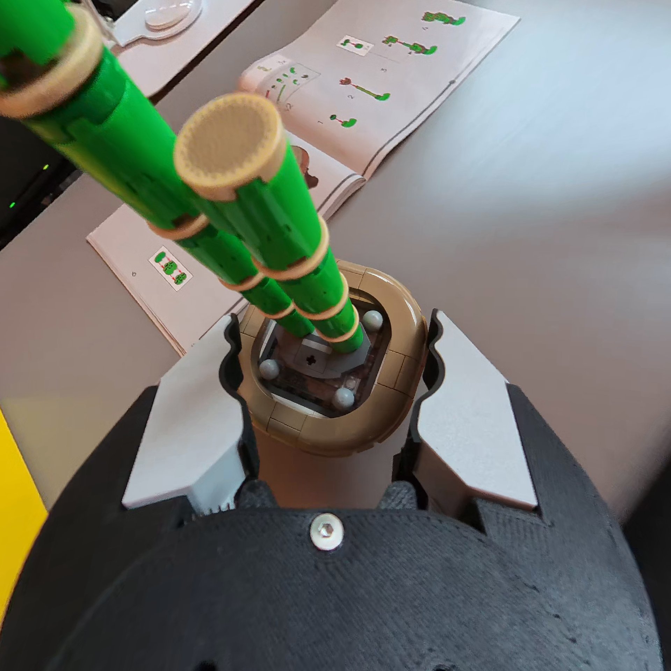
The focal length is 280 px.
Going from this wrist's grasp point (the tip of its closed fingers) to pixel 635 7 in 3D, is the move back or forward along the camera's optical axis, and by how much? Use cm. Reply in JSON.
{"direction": "forward", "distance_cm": 6.4}

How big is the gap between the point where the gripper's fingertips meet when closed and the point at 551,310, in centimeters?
13.2

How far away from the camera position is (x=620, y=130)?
19.2 cm

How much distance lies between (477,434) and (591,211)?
0.20 metres

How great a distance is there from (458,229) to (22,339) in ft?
1.21

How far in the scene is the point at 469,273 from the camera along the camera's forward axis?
0.609 ft

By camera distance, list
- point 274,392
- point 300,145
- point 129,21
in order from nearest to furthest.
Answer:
1. point 274,392
2. point 300,145
3. point 129,21

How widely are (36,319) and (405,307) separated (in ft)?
1.05

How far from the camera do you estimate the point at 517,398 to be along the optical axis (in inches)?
3.21

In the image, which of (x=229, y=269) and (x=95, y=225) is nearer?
(x=229, y=269)

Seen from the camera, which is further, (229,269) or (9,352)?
(9,352)

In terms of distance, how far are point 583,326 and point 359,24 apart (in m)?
0.34

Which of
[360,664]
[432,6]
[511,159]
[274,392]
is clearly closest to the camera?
[360,664]

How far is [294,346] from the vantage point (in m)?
0.14

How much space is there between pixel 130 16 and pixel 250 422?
1.819 feet

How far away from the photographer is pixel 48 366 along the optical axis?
9.12 inches

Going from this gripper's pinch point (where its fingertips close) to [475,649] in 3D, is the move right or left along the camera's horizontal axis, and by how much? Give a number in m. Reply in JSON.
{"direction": "right", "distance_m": 0.020}

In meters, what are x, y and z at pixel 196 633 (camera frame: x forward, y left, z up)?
(0.040, 0.020, -0.042)

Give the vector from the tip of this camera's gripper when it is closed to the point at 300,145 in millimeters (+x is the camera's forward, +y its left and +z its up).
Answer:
(80, 29, 143)

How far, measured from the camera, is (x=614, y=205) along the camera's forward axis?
0.18 m

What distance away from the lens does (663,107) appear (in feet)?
0.62

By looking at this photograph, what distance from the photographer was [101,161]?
0.141ft

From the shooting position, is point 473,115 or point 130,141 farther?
point 473,115

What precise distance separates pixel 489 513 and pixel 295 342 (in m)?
0.10

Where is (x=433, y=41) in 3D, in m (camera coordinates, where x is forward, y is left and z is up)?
(0.249, -0.086, 0.260)

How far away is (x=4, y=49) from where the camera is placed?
0.03 meters

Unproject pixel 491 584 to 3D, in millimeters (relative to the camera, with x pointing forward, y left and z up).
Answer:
(44, -24, -39)
